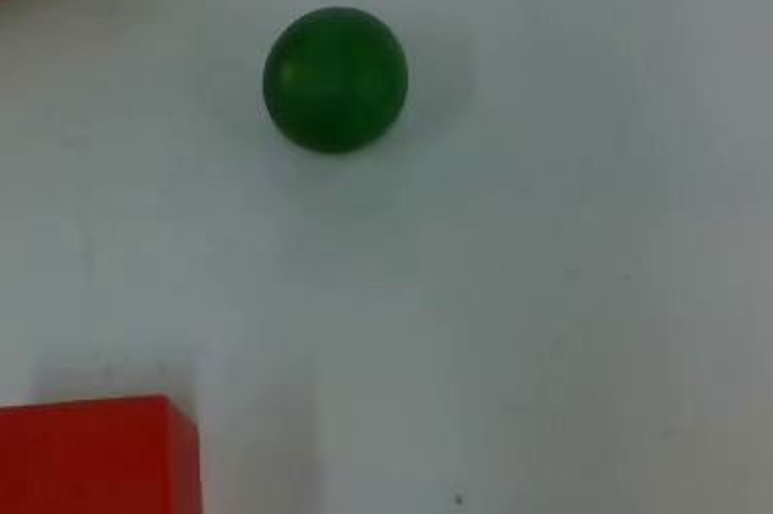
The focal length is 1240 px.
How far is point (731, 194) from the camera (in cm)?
37.8
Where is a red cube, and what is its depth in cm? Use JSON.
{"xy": [90, 480], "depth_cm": 31.8}
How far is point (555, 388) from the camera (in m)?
0.366
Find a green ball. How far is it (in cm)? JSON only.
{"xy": [335, 70], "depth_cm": 35.8}
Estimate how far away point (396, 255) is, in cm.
38.1
